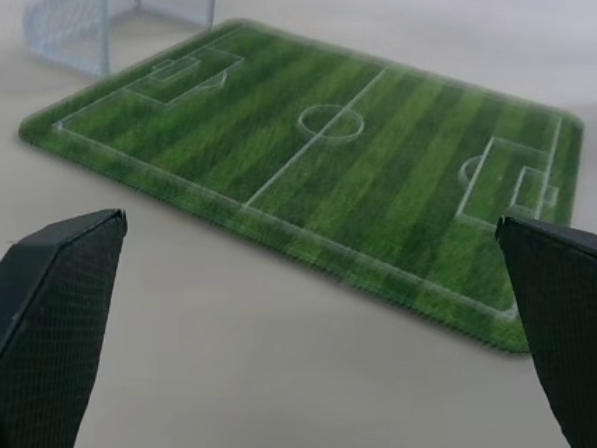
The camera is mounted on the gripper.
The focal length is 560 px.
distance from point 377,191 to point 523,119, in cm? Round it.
12 centimeters
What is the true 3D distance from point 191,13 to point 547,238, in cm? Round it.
35 centimeters
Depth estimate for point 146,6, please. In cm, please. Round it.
38 centimeters
